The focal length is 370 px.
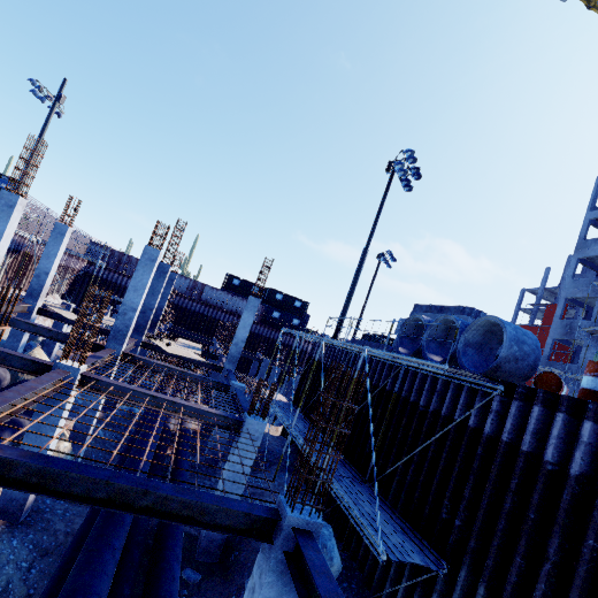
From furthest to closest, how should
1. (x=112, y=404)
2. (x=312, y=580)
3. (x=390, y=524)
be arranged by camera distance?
1. (x=112, y=404)
2. (x=390, y=524)
3. (x=312, y=580)

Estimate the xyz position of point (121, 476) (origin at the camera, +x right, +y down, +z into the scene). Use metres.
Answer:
(-2.47, 2.48, 5.00)

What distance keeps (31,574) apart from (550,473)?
10.7m

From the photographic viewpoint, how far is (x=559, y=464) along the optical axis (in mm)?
6426

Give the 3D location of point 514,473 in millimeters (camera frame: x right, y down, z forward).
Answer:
(4204, 3414, 7019)

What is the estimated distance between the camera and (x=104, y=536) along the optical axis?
663 centimetres

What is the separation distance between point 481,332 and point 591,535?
581 cm

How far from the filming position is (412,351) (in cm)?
1393

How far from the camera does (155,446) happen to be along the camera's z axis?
1197 cm

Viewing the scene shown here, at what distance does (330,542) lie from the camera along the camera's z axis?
9.59 m

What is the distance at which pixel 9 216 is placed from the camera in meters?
13.1

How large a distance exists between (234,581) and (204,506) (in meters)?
5.59

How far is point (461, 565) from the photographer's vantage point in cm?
744

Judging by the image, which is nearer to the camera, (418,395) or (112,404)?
(418,395)

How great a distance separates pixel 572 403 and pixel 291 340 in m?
40.1

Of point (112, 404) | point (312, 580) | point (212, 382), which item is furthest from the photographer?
point (112, 404)

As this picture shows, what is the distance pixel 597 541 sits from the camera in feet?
17.8

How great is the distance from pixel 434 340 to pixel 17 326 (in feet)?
48.6

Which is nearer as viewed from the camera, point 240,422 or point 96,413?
point 240,422

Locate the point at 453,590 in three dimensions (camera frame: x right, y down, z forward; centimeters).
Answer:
(322, 609, 738)

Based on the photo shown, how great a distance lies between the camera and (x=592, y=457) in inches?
236

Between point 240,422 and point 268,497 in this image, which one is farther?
point 268,497

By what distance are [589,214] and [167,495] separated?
43946 millimetres
